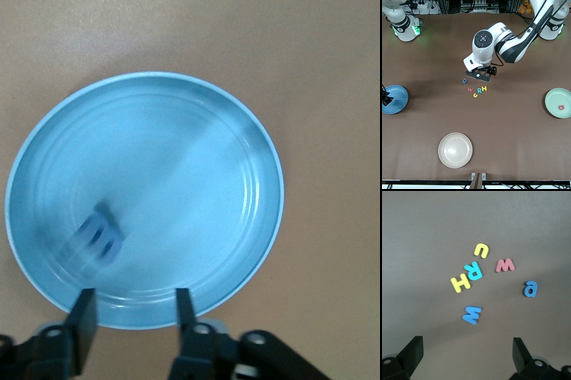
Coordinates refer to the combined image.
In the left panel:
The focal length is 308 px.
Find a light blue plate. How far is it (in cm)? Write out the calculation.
Location: (178, 158)
Edges: (11, 246), (276, 153)
Size in the image = sqrt((276 - 11)^2 + (246 - 153)^2) = 281 px
Actual size ≈ 19.3 cm
Depth = focal length * actual size / size in the image = 308 * 19.3 / 281 = 21.2 cm
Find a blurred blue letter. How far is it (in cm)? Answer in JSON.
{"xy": [95, 241], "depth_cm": 23.5}
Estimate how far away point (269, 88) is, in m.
0.222
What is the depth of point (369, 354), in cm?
34.6
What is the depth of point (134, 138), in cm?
21.7
